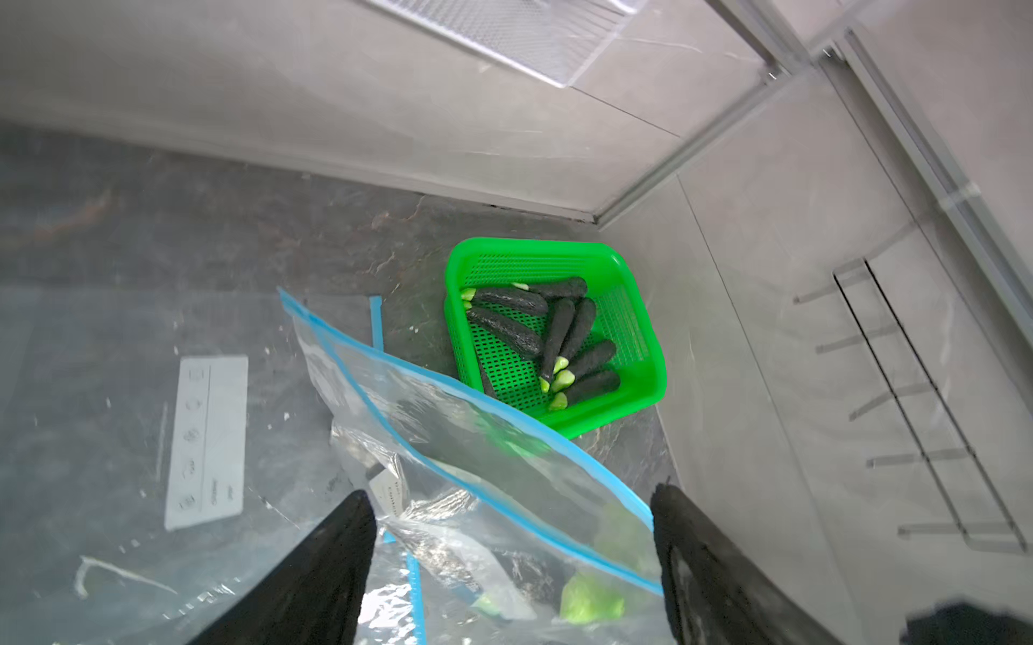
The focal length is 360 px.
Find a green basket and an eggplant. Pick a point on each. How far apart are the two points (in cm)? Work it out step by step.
Green basket: pixel (486, 260), depth: about 50.1 cm
Eggplant: pixel (561, 321), depth: about 59.6 cm
Difference across the image: about 14.2 cm
Depth difference = 59.6 - 50.1 = 9.5 cm
Total distance = sqrt(difference across the image^2 + depth difference^2) = sqrt(14.2^2 + 9.5^2) = 17.1 cm
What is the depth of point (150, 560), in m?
0.293
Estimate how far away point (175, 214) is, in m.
0.388
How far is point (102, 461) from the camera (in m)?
0.298
